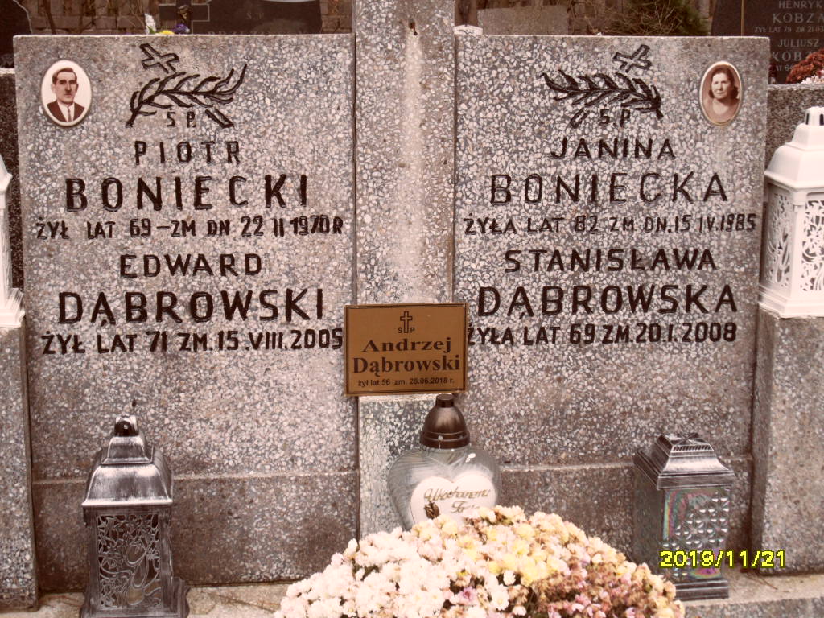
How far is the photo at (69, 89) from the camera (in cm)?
227.5
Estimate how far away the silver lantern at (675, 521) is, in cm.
241.6
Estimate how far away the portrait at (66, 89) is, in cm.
227.5
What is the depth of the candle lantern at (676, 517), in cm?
241.6
